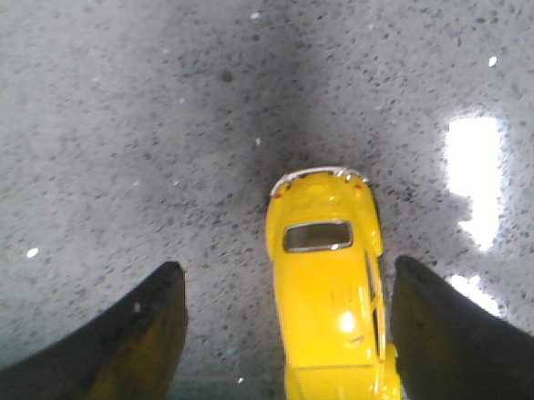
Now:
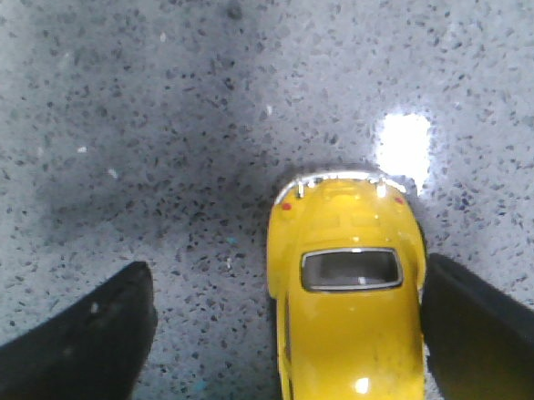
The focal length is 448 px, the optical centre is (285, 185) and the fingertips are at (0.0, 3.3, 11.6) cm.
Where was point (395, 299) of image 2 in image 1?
[344, 256]
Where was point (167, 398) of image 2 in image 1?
[208, 361]
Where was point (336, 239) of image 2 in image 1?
[308, 215]
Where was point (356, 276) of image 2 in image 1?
[320, 240]
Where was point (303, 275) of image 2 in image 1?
[285, 242]
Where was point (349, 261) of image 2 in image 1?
[316, 230]
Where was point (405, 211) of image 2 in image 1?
[362, 195]
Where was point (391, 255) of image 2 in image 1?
[346, 224]
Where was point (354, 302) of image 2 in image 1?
[318, 259]
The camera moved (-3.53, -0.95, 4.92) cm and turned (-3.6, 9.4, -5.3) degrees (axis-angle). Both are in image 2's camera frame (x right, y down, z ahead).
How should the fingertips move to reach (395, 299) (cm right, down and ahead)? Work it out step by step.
Match in image 1: (344, 256)
Lens distortion: small
With the camera's turn undone = (344, 256) rotated by (3.6, -9.4, 5.3) degrees = (265, 229)
Disparity in x = 265 - 395 = -130 px
Pixels from centre = 265 - 285 = -20 px
Depth = (focal length * move right - pixels from centre * move ahead) / disparity = (448 * (-3.53) - (-20) * 4.92) / (-130) = (-1581.44 - (-98.4)) / (-130) = -1483.04 / (-130) = 11.4 cm
Right of the camera = (x - centre x) * depth / focal length = (395 - 285) * 11.4 / 448 = 2.8 cm
Down from the camera = (y - centre y) * depth / focal length = (299 - 185) * 11.4 / 448 = 2.9 cm
From the fingertips = (right, down, depth) - fingertips = (2.8, 2.9, 11.4) - (0.0, 3.3, 11.6) = (2.8, -0.4, -0.2) cm
Between the fingers? maybe
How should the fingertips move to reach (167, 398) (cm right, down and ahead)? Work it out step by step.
Match in image 1: (208, 361)
Lens distortion: small
With the camera's turn undone = (208, 361) rotated by (3.6, -9.4, 5.3) degrees = (117, 325)
Disparity in y = 325 - 398 = -73 px
Pixels from centre = 325 - 185 = 140 px
Depth = (focal length * move down - pixels from centre * move ahead) / disparity = (448 * (-0.95) - 140 * 4.92) / (-73) = (-425.6 - 688.8) / (-73) = -1114.4 / (-73) = 15.3 cm
Right of the camera = (x - centre x) * depth / focal length = (167 - 285) * 15.3 / 448 = -4.0 cm
Down from the camera = (y - centre y) * depth / focal length = (398 - 185) * 15.3 / 448 = 7.3 cm
From the fingertips = (right, down, depth) - fingertips = (-4.0, 7.3, 15.3) - (0.0, 3.3, 11.6) = (-4.0, 4.0, 3.7) cm
Between the fingers? no
